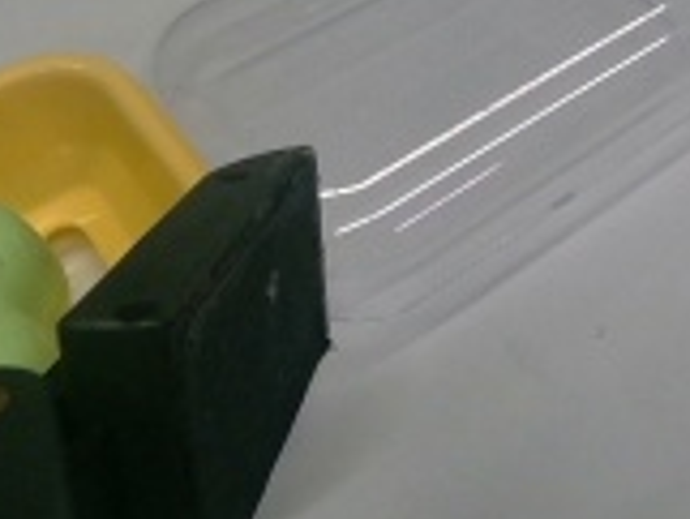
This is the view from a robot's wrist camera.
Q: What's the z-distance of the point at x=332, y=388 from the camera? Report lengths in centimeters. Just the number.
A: 28.8
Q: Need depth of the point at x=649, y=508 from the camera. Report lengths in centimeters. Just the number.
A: 25.7
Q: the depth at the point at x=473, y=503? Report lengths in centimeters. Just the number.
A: 26.6
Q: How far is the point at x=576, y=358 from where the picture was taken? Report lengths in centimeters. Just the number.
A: 28.2
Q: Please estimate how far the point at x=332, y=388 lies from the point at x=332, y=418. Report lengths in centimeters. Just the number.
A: 0.9
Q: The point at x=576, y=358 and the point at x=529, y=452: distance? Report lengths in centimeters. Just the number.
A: 3.2
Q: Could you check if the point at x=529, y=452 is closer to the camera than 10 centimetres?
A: No.
